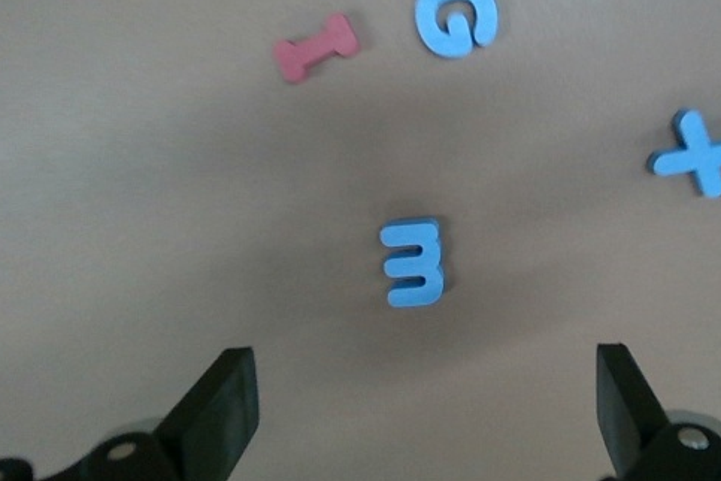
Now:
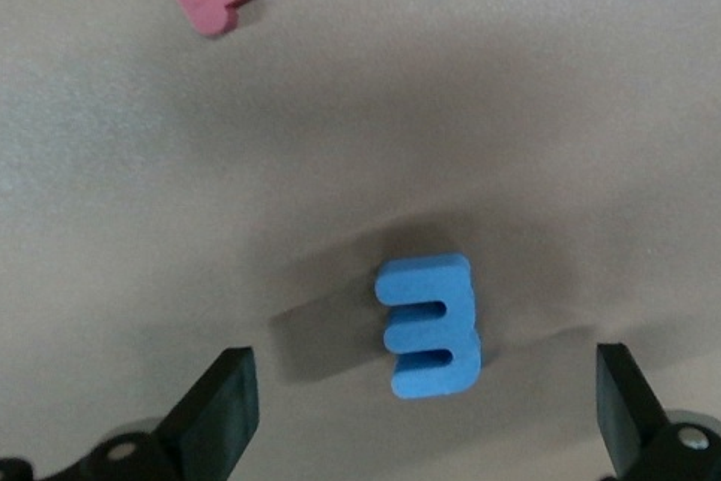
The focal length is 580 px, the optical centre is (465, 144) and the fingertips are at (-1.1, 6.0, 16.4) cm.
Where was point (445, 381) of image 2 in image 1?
[420, 296]
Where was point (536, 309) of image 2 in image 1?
[477, 253]
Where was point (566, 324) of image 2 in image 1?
[496, 264]
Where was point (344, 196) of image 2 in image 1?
[364, 179]
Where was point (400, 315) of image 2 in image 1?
[394, 253]
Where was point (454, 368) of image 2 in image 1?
[426, 288]
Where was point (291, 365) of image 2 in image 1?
[325, 285]
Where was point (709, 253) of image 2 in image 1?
[585, 222]
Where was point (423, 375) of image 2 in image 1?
[407, 292]
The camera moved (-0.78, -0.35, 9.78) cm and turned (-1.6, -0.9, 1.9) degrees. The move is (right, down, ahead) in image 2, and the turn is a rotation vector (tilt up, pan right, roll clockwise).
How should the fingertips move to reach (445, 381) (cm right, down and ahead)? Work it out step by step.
In image 1: (420, 296)
Lens distortion: small
Without the rotation = (420, 296) rotated by (1.6, 0.9, -1.9) degrees = (434, 280)
Parallax in y = 280 - 381 = -101 px
Pixels from centre = 280 - 144 = 136 px
Depth = (focal length · move down - pixels from centre · move ahead) / parallax = (580 · (-0.35) - 136 · 9.78) / (-101) = (-203 - 1330.08) / (-101) = -1533.08 / (-101) = 15.2 cm
Right of the camera = (x - centre x) · depth / focal length = (445 - 465) · 15.2 / 580 = -0.5 cm
Down from the camera = (y - centre y) · depth / focal length = (381 - 144) · 15.2 / 580 = 6.2 cm
From the fingertips = (right, down, depth) - fingertips = (-0.5, 6.2, 15.2) - (-1.1, 6.0, 16.4) = (0.6, 0.2, -1.2) cm
Would the fingertips close on that exact spot? yes
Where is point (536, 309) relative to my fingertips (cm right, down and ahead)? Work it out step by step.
In image 1: (477, 253)
Lens distortion: small
Without the rotation = (477, 253) rotated by (1.6, 0.9, -1.9) degrees = (489, 236)
Parallax in y = 236 - 309 = -73 px
Pixels from centre = 236 - 144 = 92 px
Depth = (focal length · move down - pixels from centre · move ahead) / parallax = (580 · (-0.35) - 92 · 9.78) / (-73) = (-203 - 899.76) / (-73) = -1102.76 / (-73) = 15.1 cm
Right of the camera = (x - centre x) · depth / focal length = (536 - 465) · 15.1 / 580 = 1.8 cm
Down from the camera = (y - centre y) · depth / focal length = (309 - 144) · 15.1 / 580 = 4.3 cm
From the fingertips = (right, down, depth) - fingertips = (1.8, 4.3, 15.1) - (-1.1, 6.0, 16.4) = (2.9, -1.7, -1.3) cm
Would the fingertips close on that exact spot? maybe
